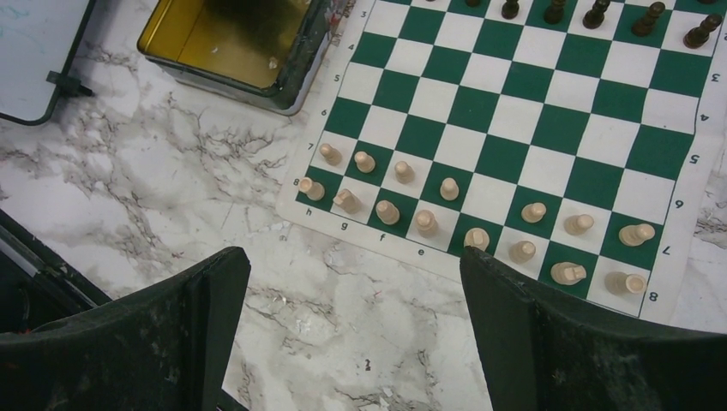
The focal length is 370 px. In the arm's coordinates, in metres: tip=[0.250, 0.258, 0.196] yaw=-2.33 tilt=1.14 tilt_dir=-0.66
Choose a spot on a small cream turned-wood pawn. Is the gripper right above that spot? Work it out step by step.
Small cream turned-wood pawn: at (634, 235)
Spot straight below the gripper: (407, 281)
Gap right in the image ≈ 0.170 m
Gap up in the image ≈ 0.027 m
Image right, in the arm's axes = (cos(yaw), sin(yaw)) = (cos(-2.33), sin(-2.33)) = (-0.688, -0.725)
Image up, in the arm's axes = (-sin(yaw), cos(yaw)) = (0.725, -0.688)
Move = gap right * image right + gap up * image up = 0.170 * (-0.688, -0.725) + 0.027 * (0.725, -0.688) = (-0.097, -0.142) m
Target = tip + move = (0.250, 0.258) + (-0.097, -0.142) = (0.153, 0.116) m
Length of the move = sqrt((-0.097)^2 + (-0.142)^2) = 0.172 m
Lined up (within 0.02 m)? 0.172 >= 0.02, so no
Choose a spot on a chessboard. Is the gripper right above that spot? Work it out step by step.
Chessboard: at (513, 136)
Spot straight below the gripper: (407, 281)
Gap right in the image ≈ 0.098 m
Gap up in the image ≈ 0.121 m
Image right, in the arm's axes = (cos(yaw), sin(yaw)) = (cos(-2.33), sin(-2.33)) = (-0.688, -0.725)
Image up, in the arm's axes = (-sin(yaw), cos(yaw)) = (0.725, -0.688)
Move = gap right * image right + gap up * image up = 0.098 * (-0.688, -0.725) + 0.121 * (0.725, -0.688) = (0.020, -0.154) m
Target = tip + move = (0.250, 0.258) + (0.020, -0.154) = (0.270, 0.104) m
Length of the move = sqrt(0.020^2 + (-0.154)^2) = 0.155 m
Lined up (within 0.02 m)? 0.155 >= 0.02, so no
